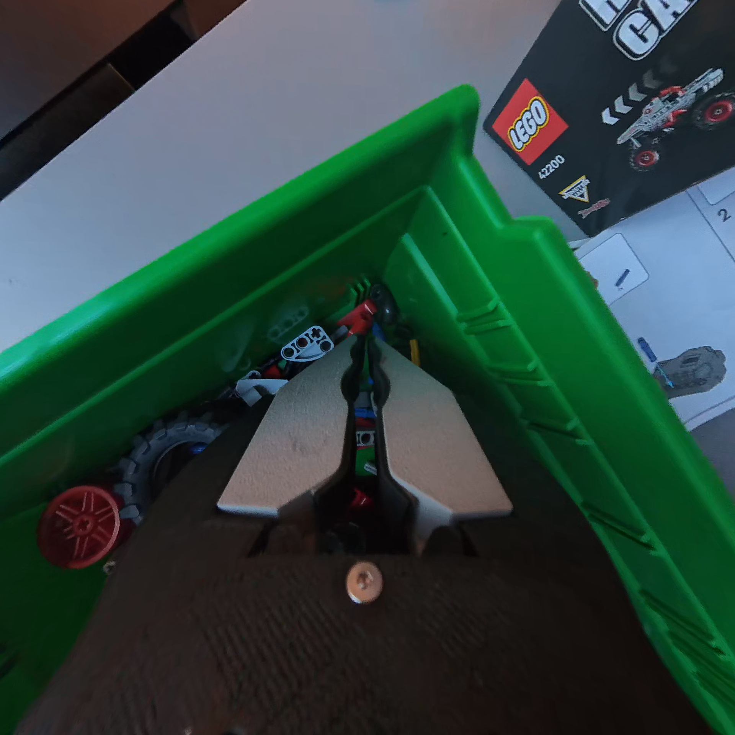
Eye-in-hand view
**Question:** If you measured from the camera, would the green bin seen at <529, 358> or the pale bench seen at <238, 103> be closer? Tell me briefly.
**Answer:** That would be the green bin.

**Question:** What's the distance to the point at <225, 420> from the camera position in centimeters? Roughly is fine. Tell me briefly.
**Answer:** The camera is 13 centimeters from the point at <225, 420>.

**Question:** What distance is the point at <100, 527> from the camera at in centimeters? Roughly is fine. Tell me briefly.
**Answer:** Depth: 12 centimeters.

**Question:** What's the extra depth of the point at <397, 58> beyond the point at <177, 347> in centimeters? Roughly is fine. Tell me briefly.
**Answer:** About 8 centimeters.

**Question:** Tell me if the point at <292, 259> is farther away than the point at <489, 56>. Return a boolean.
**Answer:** false

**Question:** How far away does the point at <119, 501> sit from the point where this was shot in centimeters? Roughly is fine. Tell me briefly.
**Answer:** It's roughly 12 centimeters from the lens.

